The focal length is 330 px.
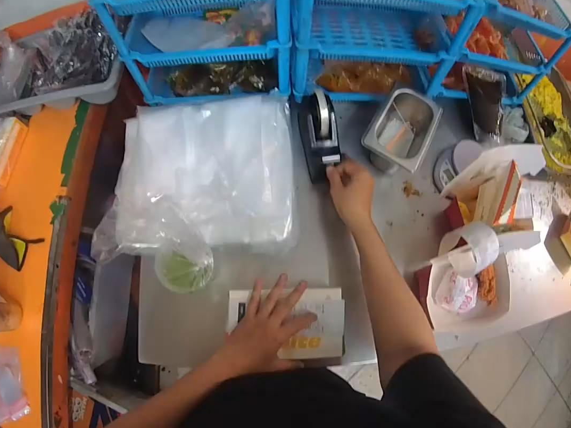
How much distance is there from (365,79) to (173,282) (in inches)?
22.56

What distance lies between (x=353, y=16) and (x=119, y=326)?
1.418m

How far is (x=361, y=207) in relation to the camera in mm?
507

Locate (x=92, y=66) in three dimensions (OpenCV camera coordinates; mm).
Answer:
(-430, -340, 595)

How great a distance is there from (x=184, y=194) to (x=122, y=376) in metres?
1.152

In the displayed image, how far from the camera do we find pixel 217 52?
506 millimetres

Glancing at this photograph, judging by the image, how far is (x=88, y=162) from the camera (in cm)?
68.0

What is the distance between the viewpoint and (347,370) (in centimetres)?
128.2

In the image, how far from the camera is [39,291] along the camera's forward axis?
0.539 meters

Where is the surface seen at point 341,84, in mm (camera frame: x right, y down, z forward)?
(129, -282, 674)

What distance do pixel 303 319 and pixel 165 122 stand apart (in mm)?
432

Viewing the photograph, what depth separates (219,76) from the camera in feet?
2.157

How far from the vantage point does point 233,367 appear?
0.421 meters

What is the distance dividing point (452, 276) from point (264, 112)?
46.7cm

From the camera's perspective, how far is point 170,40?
0.547 m

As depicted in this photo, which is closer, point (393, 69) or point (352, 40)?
point (352, 40)

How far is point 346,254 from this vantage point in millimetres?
651

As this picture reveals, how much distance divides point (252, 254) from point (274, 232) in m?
0.054

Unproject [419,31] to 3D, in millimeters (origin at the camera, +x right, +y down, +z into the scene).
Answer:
(289, -365, 556)
